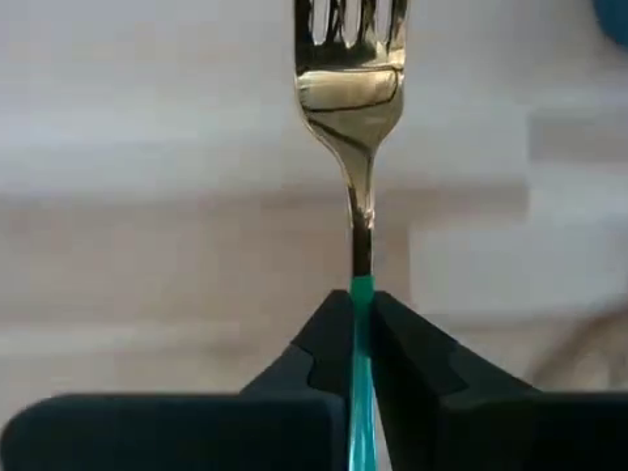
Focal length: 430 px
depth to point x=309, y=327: 0.082 meters
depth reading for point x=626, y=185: 0.175 meters
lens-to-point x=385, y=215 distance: 0.179 meters
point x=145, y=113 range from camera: 0.173 meters
